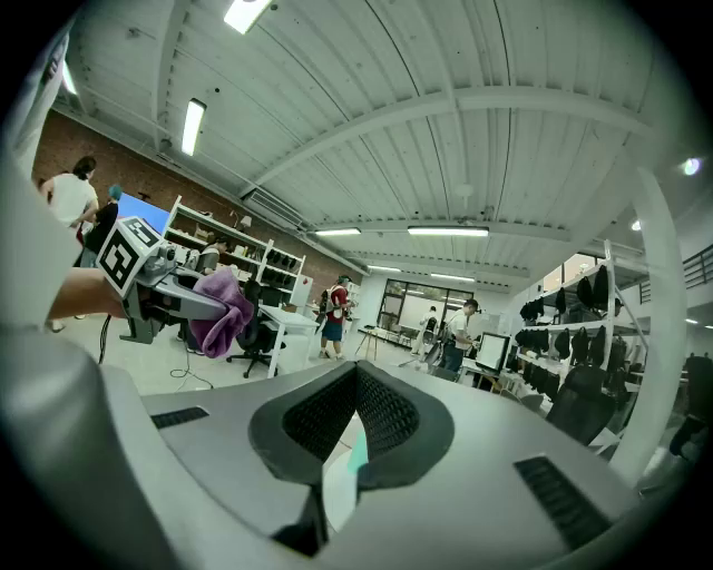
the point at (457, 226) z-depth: 7.0 ft
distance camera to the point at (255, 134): 5.4 ft
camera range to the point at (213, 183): 9.5 ft
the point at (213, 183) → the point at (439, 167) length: 14.8 ft
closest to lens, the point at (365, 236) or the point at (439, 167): The point at (439, 167)
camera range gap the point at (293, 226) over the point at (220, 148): 7.2 ft
